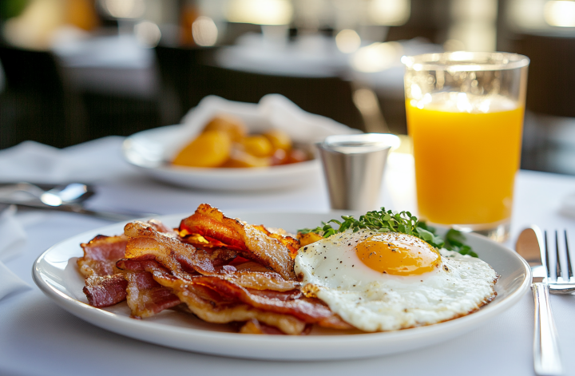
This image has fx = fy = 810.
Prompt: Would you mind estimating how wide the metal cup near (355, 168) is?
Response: It measures about 2.3 in.

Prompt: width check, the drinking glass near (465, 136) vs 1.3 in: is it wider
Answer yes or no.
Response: yes

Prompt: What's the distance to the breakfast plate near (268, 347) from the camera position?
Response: Estimated at 15.6 in.

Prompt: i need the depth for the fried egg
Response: 18.0 in.

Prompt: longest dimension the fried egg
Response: It's about 4.5 in long.

